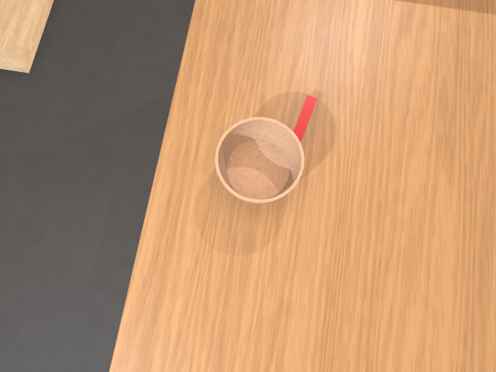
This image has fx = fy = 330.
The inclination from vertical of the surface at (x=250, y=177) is 90 deg.
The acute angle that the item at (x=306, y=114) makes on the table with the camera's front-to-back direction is 20 deg.
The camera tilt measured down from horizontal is 77 deg.
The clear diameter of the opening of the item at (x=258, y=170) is 12.1 centimeters.
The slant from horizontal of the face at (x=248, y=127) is 83 deg.
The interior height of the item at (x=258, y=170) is 5.6 centimeters.
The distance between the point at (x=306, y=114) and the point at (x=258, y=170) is 12.3 centimeters.
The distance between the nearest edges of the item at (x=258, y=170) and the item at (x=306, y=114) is 1.2 centimeters.
